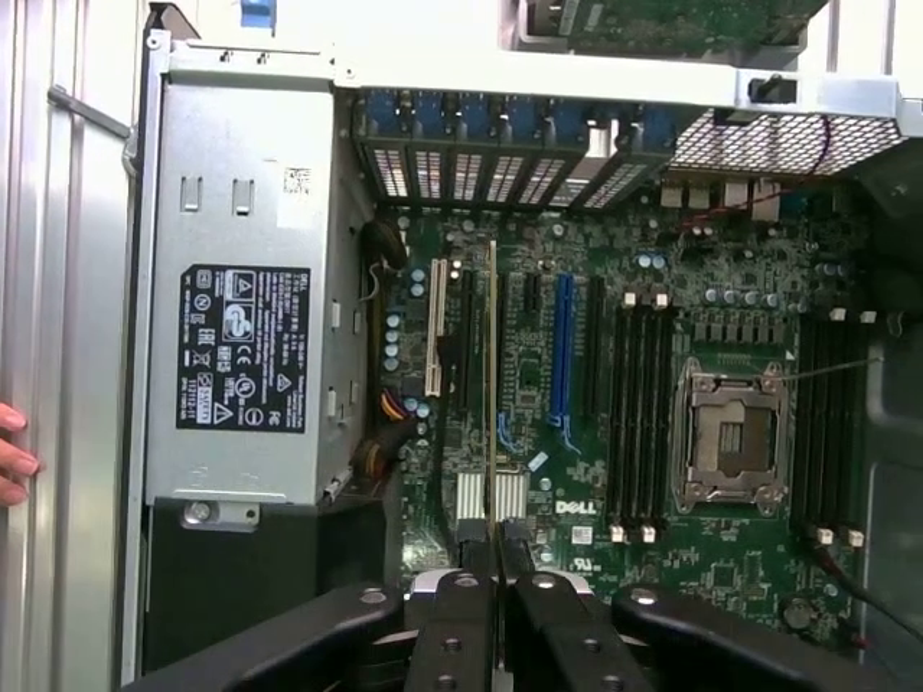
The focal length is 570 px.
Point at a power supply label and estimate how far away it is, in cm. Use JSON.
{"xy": [241, 368], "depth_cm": 22.0}
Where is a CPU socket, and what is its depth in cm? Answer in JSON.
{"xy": [729, 417], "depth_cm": 37.0}
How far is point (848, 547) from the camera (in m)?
0.375
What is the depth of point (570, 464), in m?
0.370
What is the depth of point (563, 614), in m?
0.095
